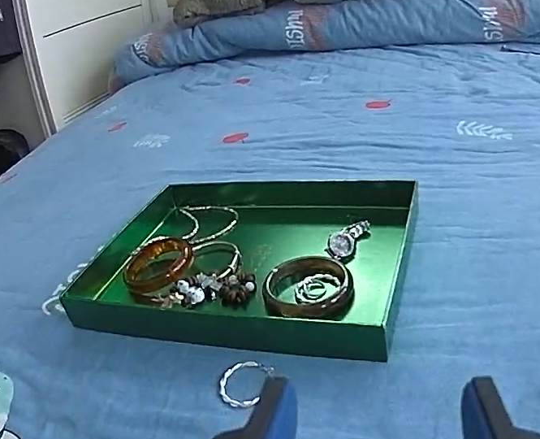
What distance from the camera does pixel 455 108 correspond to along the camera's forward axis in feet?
2.537

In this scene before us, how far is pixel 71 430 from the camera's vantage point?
0.338m

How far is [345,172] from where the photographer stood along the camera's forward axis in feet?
2.027

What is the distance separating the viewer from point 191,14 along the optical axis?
1.439 metres

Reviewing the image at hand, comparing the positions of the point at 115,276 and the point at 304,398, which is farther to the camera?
the point at 115,276

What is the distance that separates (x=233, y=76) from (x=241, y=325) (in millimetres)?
1007

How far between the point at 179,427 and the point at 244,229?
9.95 inches

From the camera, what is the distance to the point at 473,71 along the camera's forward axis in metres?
0.976

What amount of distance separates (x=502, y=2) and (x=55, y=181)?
3.799 feet

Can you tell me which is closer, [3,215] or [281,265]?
[281,265]

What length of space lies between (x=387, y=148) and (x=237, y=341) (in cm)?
39.7

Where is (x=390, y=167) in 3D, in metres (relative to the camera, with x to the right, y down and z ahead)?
(0.151, -0.066, 0.613)

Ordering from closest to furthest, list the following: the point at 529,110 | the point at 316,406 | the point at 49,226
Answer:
the point at 316,406
the point at 49,226
the point at 529,110

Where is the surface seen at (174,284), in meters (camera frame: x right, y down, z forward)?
(-0.088, 0.057, 0.451)

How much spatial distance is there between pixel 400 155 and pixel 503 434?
0.589 m

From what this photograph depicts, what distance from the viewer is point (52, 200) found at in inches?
29.95

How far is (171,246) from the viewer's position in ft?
1.644

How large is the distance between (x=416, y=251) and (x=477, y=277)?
0.067 meters

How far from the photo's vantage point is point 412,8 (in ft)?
4.044

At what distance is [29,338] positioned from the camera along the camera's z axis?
0.446 m

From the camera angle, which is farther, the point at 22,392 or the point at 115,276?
the point at 115,276

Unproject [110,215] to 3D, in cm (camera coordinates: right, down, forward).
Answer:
(-21.6, -0.8, 64.9)

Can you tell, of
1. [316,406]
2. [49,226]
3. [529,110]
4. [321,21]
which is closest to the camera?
[316,406]
